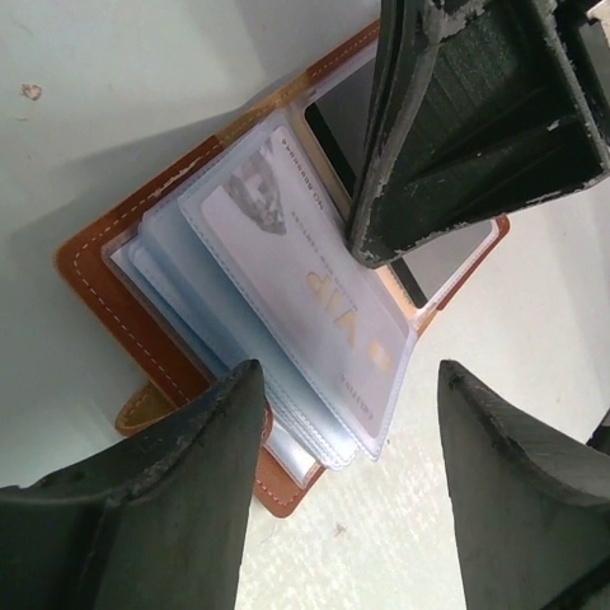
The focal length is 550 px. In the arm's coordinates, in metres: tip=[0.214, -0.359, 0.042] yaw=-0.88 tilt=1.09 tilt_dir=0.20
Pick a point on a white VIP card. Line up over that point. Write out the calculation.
White VIP card: at (263, 219)
Where the gripper would land: (319, 368)
Offset right in the image ≈ -0.015 m
Offset up in the image ≈ 0.043 m
Image right, in the arm's axes = (cos(yaw), sin(yaw)) = (cos(-0.88), sin(-0.88)) = (0.637, -0.771)
Image up, in the arm's axes = (-sin(yaw), cos(yaw)) = (0.771, 0.637)
Move = offset right * image right + offset up * image up = -0.015 * (0.637, -0.771) + 0.043 * (0.771, 0.637) = (0.024, 0.039) m
Goal = tip + move = (0.214, -0.359) + (0.024, 0.039) = (0.238, -0.320) m
Length of the move = sqrt(0.024^2 + 0.039^2) = 0.046 m
Already lined up (within 0.02 m)? 0.046 >= 0.02, so no
